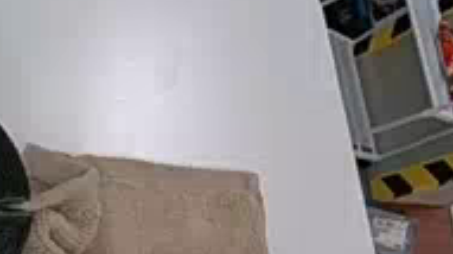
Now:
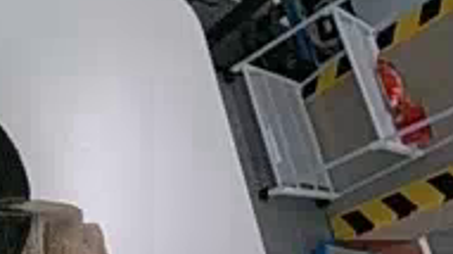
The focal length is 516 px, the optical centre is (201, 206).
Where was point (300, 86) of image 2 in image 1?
[352, 43]
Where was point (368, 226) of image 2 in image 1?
[407, 190]
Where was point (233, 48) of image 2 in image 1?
hidden
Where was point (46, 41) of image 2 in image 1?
[213, 32]
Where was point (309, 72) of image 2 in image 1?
[363, 29]
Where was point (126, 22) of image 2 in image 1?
[269, 10]
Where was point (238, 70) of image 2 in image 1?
hidden
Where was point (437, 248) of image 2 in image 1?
out of view
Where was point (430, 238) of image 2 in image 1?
out of view
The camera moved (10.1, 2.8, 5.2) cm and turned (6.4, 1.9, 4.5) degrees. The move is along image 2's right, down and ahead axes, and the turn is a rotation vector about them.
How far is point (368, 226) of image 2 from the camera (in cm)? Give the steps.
In image 1: (407, 190)
Lens distortion: small
Without the rotation = (407, 190) rotated by (-6.4, -1.9, -4.5) degrees = (388, 232)
Disparity in x = 388 - 368 = 20 px
Pixels from centre = 388 - 201 = 187 px
Depth = (focal length · move right - pixels from centre · move ahead) / disparity = (516 · 10.1 - 187 · 5.2) / 20 = (5211.6 - 972.4) / 20 = 4239.2 / 20 = 212.0 cm
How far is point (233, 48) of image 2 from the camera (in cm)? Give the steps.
In image 1: hidden, so can't triangulate
Depth by eye ≈ 213.3 cm
